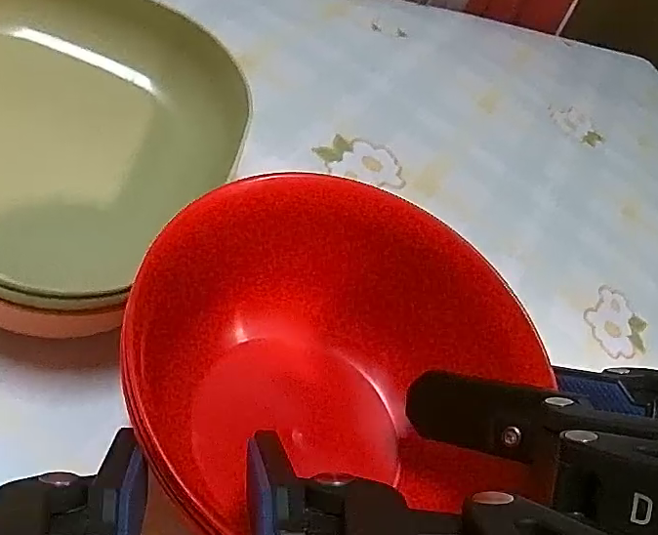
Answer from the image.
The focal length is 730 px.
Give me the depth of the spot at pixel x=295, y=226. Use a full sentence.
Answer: From the lens, the spot at pixel x=295, y=226 is about 206 millimetres away.
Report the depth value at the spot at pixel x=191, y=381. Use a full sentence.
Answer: The scene depth at the spot at pixel x=191, y=381 is 191 millimetres.
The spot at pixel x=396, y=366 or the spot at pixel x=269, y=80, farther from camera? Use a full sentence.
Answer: Between the spot at pixel x=396, y=366 and the spot at pixel x=269, y=80, the object deeper in the scene is the spot at pixel x=269, y=80.
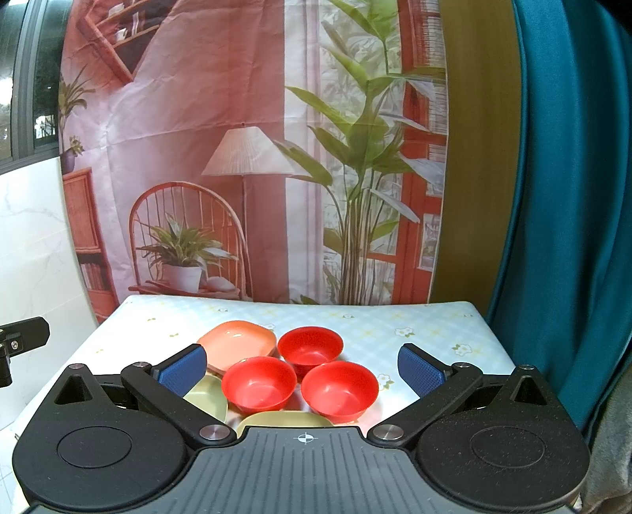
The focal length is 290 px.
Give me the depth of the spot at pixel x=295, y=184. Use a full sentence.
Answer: From the lens, the spot at pixel x=295, y=184 is about 714 millimetres away.
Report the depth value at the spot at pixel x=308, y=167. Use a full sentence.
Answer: The scene depth at the spot at pixel x=308, y=167 is 691 millimetres.
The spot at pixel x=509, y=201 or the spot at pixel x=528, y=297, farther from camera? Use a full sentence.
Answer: Between the spot at pixel x=509, y=201 and the spot at pixel x=528, y=297, the object deeper in the scene is the spot at pixel x=509, y=201.
